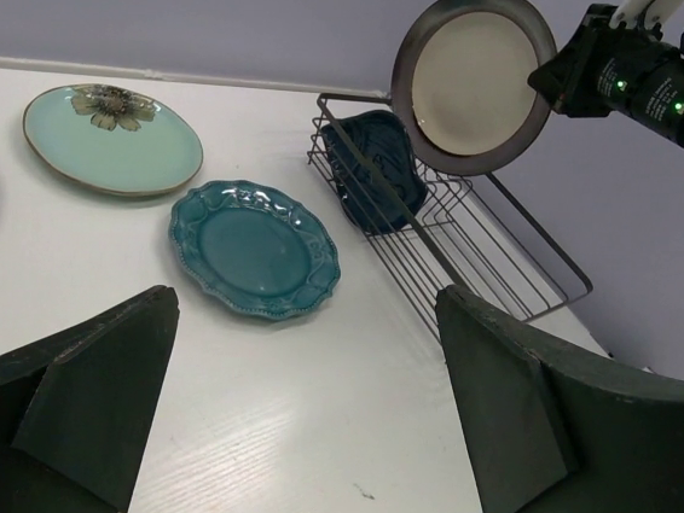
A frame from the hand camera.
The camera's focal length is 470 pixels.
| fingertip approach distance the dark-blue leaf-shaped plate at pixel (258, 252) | 10 in |
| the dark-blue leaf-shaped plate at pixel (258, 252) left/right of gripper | left |
